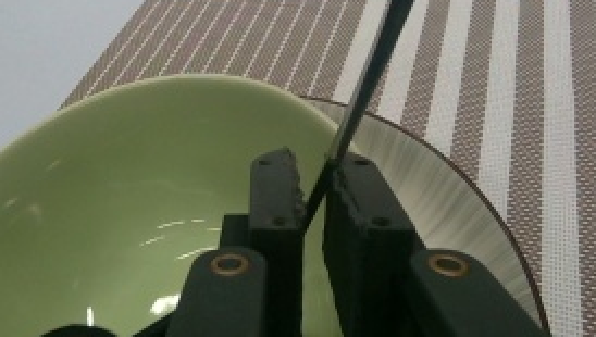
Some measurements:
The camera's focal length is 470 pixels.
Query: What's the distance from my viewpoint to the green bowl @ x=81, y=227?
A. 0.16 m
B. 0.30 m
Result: A. 0.16 m
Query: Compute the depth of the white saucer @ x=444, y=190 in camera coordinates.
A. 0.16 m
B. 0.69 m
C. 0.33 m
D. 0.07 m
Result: A. 0.16 m
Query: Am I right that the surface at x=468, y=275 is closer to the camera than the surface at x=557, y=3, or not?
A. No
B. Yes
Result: B. Yes
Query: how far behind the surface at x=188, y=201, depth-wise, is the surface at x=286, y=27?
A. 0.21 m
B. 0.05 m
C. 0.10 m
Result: C. 0.10 m
